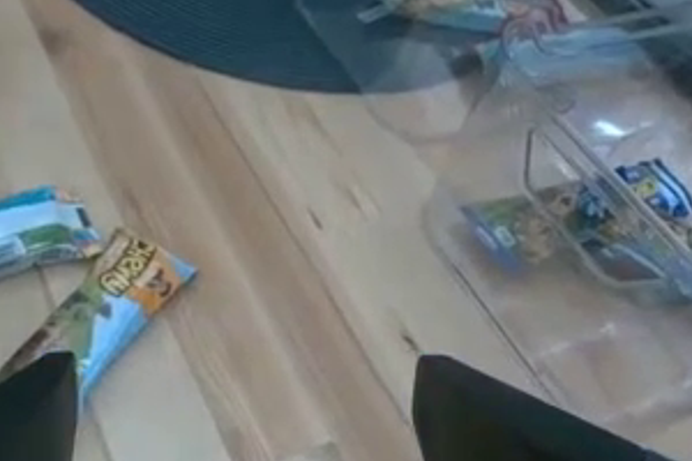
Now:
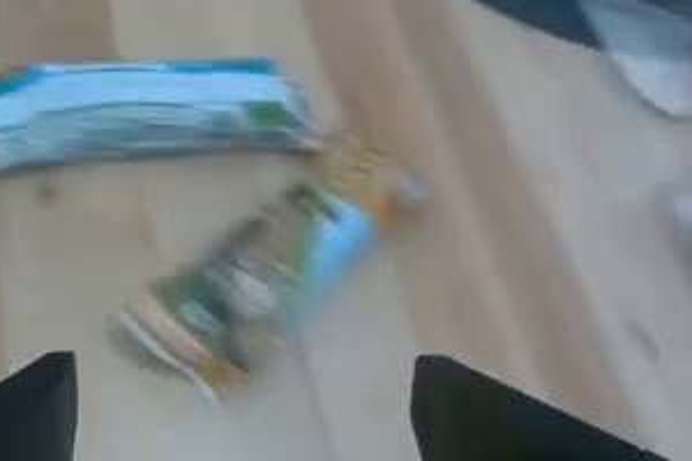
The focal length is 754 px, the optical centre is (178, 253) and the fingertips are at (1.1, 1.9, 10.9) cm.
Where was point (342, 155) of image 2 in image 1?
[112, 255]
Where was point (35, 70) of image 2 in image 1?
out of view
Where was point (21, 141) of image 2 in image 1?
out of view
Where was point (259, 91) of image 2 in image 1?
[39, 217]
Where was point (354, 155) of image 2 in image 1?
[123, 252]
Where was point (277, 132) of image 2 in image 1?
[58, 249]
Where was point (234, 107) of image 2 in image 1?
[17, 238]
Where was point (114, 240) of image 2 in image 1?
out of view
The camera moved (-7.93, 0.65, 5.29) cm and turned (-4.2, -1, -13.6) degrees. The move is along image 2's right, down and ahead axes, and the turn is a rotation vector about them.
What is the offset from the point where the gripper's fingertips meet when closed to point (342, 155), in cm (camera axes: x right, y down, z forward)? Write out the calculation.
Match in image 1: (112, 255)
Lens distortion: small
Corrected for the turn = (112, 255) rotated by (4.2, 1, 13.6) degrees = (133, 186)
Disparity in x = 133 - 342 = -209 px
Pixels from centre = 133 - 178 = -45 px
Depth = (focal length * move right - pixels from centre * move ahead) / disparity = (754 * (-7.93) - (-45) * 5.29) / (-209) = (-5979.22 - (-238.05)) / (-209) = -5741.17 / (-209) = 27.5 cm
Right of the camera = (x - centre x) * depth / focal length = (342 - 178) * 27.5 / 754 = 6.0 cm
Down from the camera = (y - centre y) * depth / focal length = (155 - 253) * 27.5 / 754 = -3.6 cm
From the fingertips = (right, down, depth) - fingertips = (6.0, -3.6, 27.5) - (1.1, 1.9, 10.9) = (4.9, -5.5, 16.6) cm
Between the fingers? no
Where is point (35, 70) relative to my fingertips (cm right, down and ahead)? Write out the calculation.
Match in image 1: out of view, so can't triangulate
Depth by eye: about 25.6 cm
Right of the camera = (x - centre x) * depth / focal length = (35 - 178) * 25.6 / 754 = -4.9 cm
Down from the camera = (y - centre y) * depth / focal length = (70 - 253) * 25.6 / 754 = -6.2 cm
From the fingertips = (right, down, depth) - fingertips = (-4.9, -6.2, 25.6) - (1.1, 1.9, 10.9) = (-6.0, -8.1, 14.7) cm
Between the fingers? no
